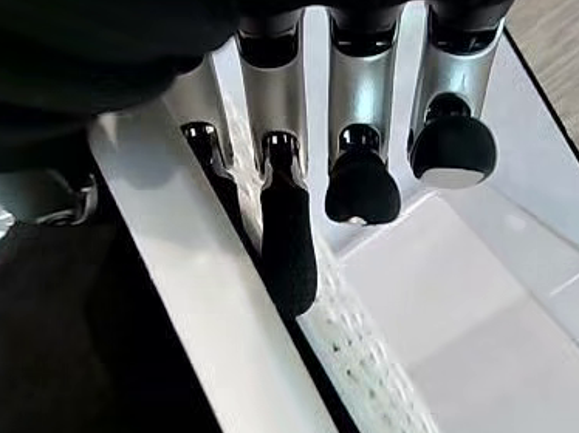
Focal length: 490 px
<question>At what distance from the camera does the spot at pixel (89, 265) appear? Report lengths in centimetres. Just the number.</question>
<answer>13.5</answer>
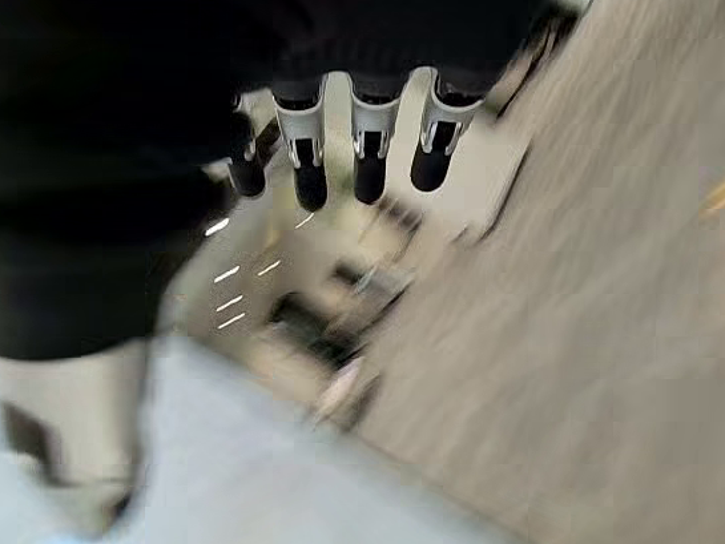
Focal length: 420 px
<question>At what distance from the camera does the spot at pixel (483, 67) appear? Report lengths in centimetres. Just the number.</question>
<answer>7.2</answer>
